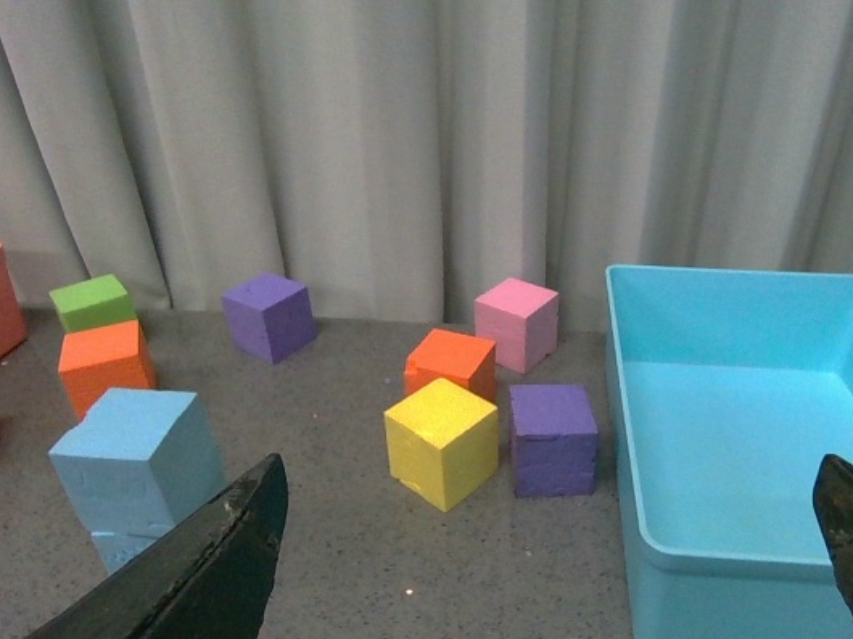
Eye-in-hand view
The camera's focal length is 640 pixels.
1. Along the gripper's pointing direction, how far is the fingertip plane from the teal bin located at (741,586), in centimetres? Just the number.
13.7
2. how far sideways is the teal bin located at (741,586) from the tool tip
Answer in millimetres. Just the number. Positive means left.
-120
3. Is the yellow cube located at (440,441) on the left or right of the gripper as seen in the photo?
left
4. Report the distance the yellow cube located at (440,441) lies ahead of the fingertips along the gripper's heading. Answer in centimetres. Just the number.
26.3
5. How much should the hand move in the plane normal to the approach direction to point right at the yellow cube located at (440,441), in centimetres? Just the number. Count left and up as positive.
[4.0, -21.6]
